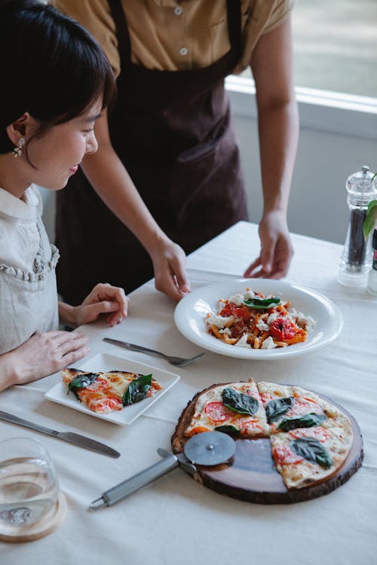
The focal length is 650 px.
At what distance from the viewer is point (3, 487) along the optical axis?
34.5 inches

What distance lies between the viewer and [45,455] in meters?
0.88

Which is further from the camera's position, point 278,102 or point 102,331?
point 278,102

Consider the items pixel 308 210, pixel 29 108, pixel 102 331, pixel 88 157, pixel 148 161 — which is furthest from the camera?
pixel 308 210

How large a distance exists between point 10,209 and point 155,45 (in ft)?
2.59

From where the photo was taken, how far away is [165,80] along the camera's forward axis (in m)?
1.88

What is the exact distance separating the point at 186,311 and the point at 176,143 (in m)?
0.78

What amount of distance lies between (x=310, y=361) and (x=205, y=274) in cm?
49

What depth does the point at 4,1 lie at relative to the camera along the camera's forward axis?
3.82 ft

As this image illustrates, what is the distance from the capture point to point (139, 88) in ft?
6.22

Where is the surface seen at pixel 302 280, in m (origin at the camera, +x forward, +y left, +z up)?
(1.68, -0.30, 0.00)

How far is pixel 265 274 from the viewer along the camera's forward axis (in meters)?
1.67

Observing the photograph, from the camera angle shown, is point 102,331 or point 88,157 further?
point 88,157

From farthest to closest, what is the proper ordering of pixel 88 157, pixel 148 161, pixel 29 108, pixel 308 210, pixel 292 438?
pixel 308 210
pixel 148 161
pixel 88 157
pixel 29 108
pixel 292 438

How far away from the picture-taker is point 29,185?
4.50 ft

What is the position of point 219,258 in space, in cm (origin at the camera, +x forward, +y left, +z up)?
(180, -8, 7)

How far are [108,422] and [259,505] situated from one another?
0.31 meters

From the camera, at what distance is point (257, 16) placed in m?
1.81

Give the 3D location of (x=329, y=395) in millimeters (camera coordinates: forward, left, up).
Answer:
(1185, -256, -207)

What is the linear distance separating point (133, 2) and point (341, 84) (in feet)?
5.17

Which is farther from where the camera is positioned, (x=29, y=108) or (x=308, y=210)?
(x=308, y=210)

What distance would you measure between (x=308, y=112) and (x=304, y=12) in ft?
2.30

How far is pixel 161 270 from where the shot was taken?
5.18 feet
